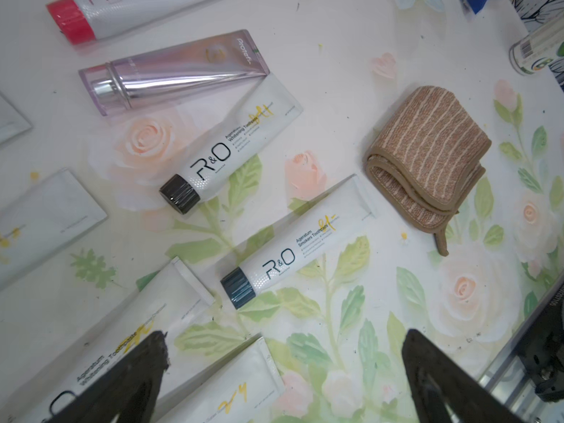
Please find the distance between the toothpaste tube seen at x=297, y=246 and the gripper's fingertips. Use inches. 5.0
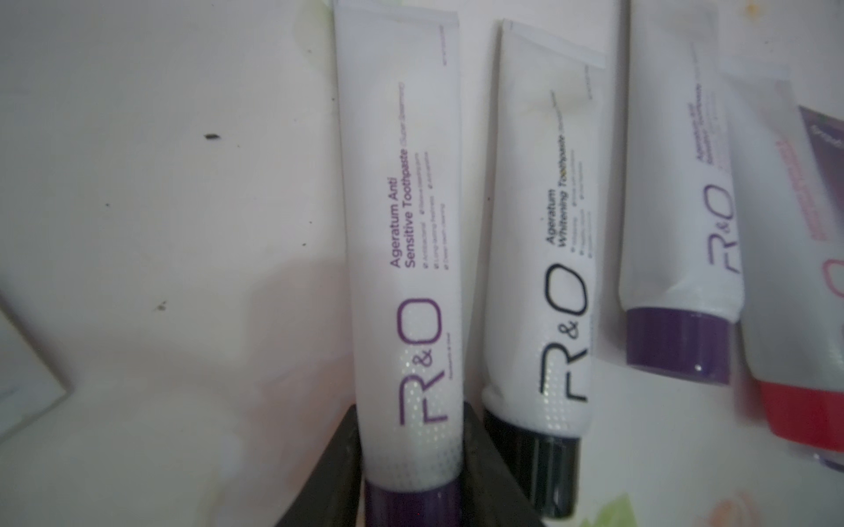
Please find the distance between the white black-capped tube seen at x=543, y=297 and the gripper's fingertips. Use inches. 2.2
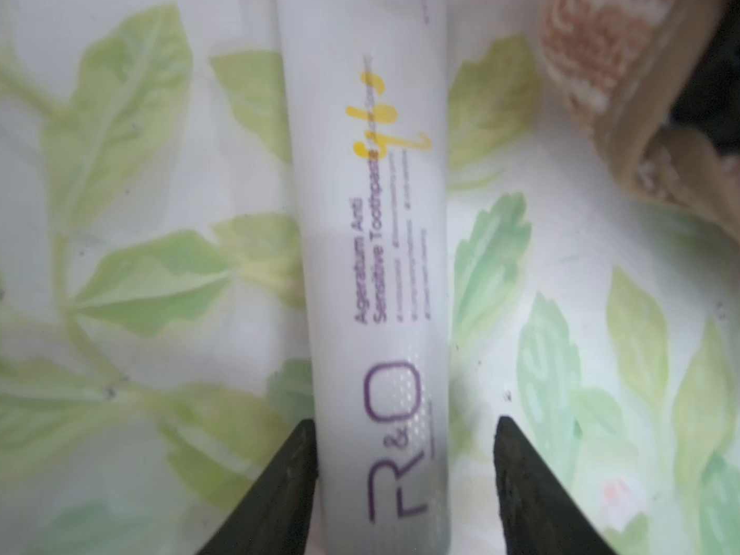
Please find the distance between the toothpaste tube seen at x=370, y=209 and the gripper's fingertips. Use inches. 2.4
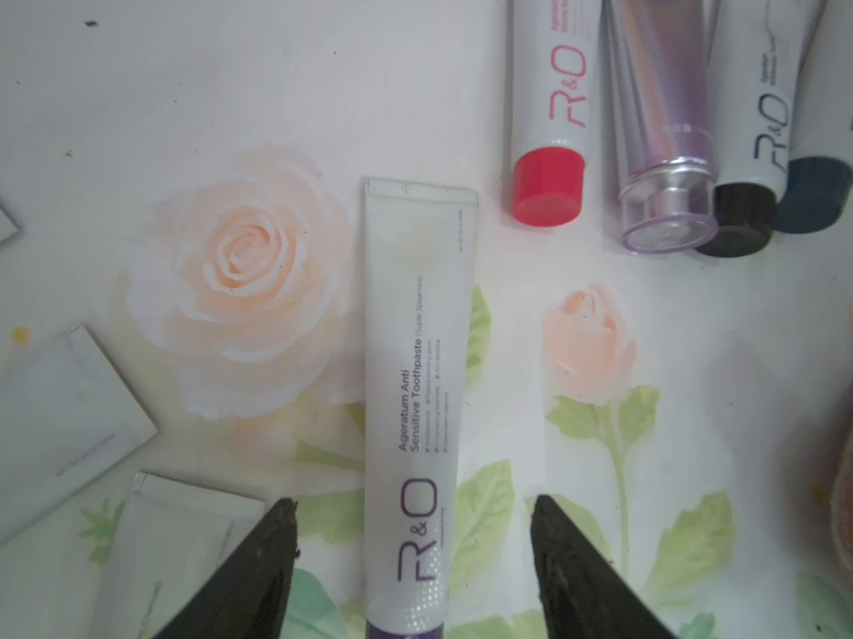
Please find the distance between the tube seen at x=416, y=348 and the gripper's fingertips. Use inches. 2.2
